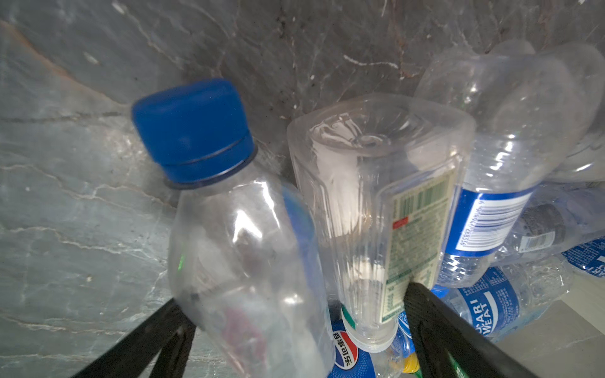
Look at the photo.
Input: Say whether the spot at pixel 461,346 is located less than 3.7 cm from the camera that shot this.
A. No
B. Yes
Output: A
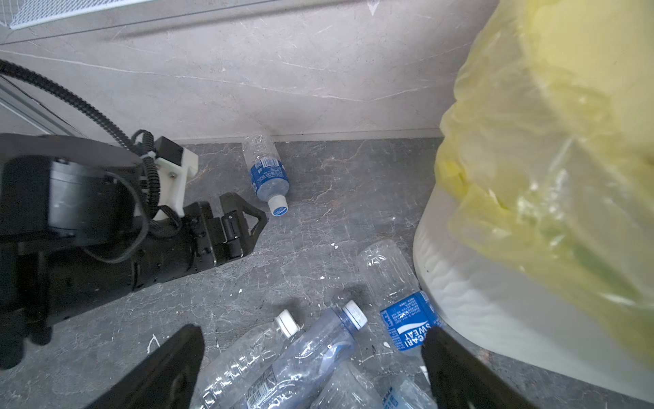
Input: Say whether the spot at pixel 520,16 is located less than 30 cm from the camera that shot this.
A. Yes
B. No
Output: A
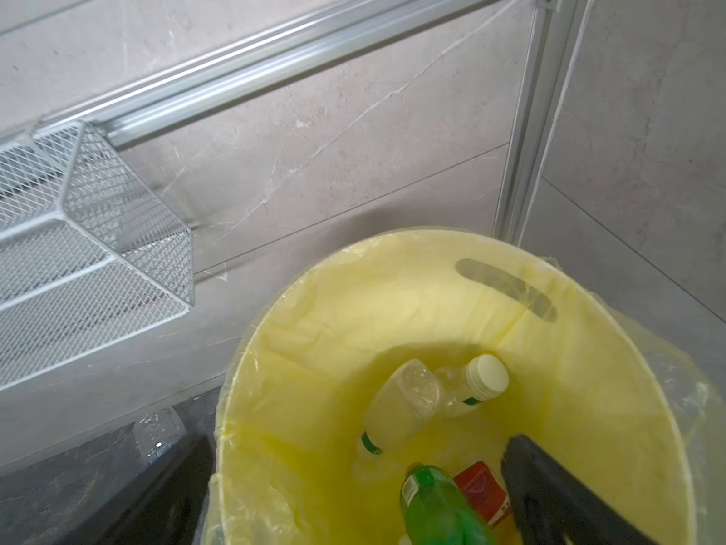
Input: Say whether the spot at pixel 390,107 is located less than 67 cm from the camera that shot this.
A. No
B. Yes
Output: B
